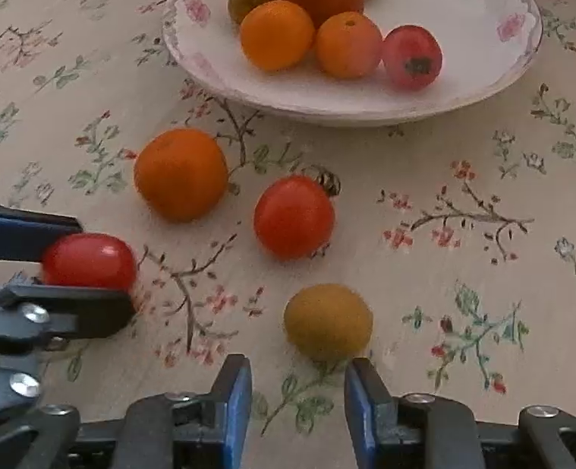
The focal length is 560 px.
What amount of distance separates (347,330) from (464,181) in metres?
0.091

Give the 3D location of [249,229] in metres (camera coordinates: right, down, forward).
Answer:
(-0.015, -0.002, 0.218)

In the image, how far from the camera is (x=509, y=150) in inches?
9.11

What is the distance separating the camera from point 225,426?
101mm

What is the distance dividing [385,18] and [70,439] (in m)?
0.264

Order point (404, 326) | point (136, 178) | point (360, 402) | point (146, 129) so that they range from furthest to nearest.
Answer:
point (146, 129) → point (136, 178) → point (404, 326) → point (360, 402)

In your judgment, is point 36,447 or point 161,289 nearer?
point 36,447

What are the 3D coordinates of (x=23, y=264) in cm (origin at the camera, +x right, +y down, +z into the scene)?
(-11.0, 1.2, 21.7)

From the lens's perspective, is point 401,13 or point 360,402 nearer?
point 360,402

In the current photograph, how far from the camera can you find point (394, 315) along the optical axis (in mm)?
192

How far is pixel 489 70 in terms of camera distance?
0.767ft

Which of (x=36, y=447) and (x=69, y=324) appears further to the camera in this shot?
(x=69, y=324)

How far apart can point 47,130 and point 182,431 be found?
0.694ft

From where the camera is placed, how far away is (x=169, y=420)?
9.0 centimetres

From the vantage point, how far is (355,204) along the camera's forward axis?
0.221 metres

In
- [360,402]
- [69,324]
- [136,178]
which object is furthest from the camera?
[136,178]

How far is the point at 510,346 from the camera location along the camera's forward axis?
18.0cm

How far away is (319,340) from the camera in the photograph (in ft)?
0.564

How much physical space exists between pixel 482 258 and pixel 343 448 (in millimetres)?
87

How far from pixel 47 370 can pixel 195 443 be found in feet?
0.385

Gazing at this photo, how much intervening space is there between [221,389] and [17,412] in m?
0.049

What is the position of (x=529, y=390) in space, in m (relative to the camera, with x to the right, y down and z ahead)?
(0.079, 0.051, 0.170)

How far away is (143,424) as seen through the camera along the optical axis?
8.7cm
